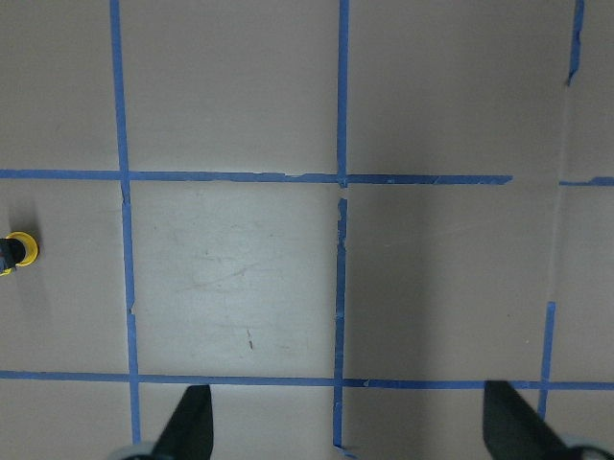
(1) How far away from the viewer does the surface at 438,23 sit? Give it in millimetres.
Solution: Depth: 463 mm.
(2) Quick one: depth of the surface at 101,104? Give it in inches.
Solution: Approximately 18.9 in.
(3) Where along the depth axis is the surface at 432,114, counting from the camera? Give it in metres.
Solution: I'd say 0.476 m.
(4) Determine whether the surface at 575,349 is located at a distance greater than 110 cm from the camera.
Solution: no
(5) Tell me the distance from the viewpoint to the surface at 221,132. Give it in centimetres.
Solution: Approximately 48.3 cm.
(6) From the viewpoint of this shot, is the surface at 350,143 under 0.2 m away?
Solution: no
